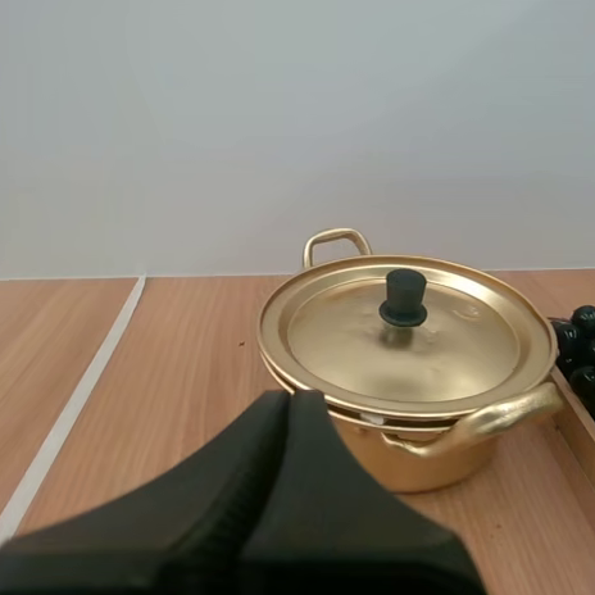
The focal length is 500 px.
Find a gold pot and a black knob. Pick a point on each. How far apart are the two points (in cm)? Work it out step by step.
Gold pot: at (404, 367), depth ≈ 25.4 cm
Black knob: at (404, 298), depth ≈ 27.8 cm
Difference in the image plane ≈ 3.5 cm
Depth difference = 27.8 − 25.4 = 2.4 cm
Straight-line distance = √(difference in the image plane² + depth difference²) = √(3.5² + 2.4²) = 4.2 cm
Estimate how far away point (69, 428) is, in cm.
31.2
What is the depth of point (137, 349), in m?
0.388
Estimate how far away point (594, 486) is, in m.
0.278
